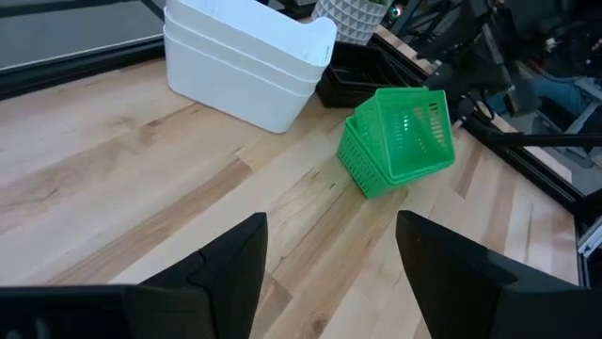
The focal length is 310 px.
Operator: Give me the range from the camera to pixel (398, 268).
Robot: 38.3 centimeters
Operator: How much greater is the camera distance to pixel (105, 14) than to pixel (562, 17)?
Robot: 140.9 centimeters
Operator: the depth at pixel (201, 242)?
Robot: 30.7 centimeters
Operator: Checking: how far is pixel (45, 153) from my camera right now?
Robot: 29.8 centimeters
